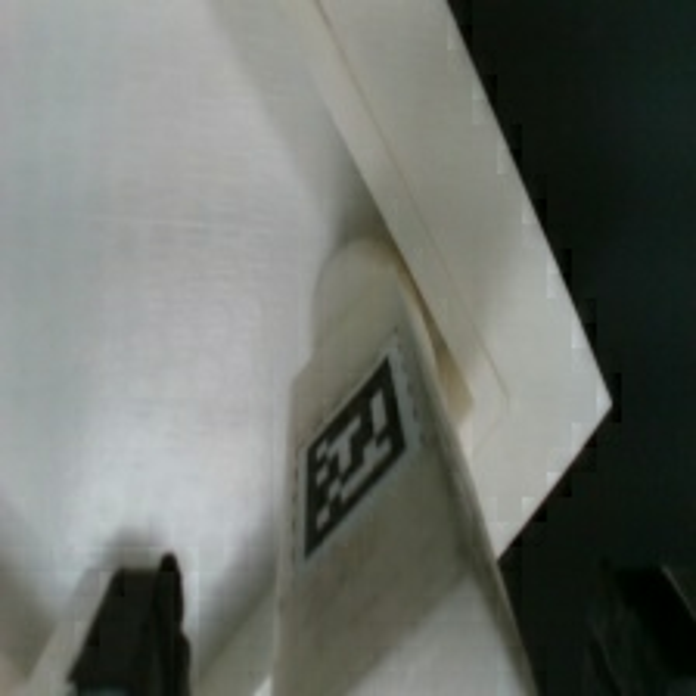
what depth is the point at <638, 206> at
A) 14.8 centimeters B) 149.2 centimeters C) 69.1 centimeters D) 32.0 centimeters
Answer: A
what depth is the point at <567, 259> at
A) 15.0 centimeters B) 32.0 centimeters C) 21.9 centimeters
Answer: A
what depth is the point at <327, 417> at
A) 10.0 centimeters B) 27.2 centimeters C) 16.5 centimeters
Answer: A
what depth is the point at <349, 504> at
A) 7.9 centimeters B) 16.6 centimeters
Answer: A
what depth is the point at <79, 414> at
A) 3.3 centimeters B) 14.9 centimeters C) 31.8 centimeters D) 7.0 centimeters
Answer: B
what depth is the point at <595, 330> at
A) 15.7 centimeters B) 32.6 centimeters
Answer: A
